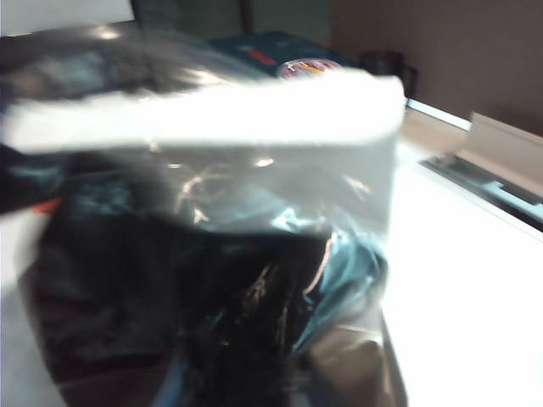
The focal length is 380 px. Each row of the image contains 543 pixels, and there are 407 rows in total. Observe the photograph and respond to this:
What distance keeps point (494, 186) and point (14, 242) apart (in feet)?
1.967

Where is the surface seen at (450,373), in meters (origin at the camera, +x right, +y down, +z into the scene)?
(0.133, 0.131, 0.295)

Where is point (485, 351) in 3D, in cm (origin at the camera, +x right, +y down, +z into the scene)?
(16.6, 11.9, 30.8)

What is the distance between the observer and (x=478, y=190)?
0.494 meters

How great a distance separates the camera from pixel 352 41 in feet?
2.591

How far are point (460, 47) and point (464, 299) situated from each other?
0.405m

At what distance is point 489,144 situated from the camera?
0.544 m

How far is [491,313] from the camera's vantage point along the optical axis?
1.108 feet

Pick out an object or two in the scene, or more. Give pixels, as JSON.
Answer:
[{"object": "mask", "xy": [230, 281]}]

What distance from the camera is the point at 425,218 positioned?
45.3 cm

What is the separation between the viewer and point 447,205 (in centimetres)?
47.1

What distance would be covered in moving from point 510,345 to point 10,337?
431 mm

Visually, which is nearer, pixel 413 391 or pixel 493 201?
pixel 413 391

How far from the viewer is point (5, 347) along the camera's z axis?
0.341 metres

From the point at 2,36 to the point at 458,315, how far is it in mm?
2298

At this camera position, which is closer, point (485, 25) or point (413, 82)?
point (485, 25)

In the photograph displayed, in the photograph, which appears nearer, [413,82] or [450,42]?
[450,42]

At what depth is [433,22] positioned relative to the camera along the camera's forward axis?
0.604m
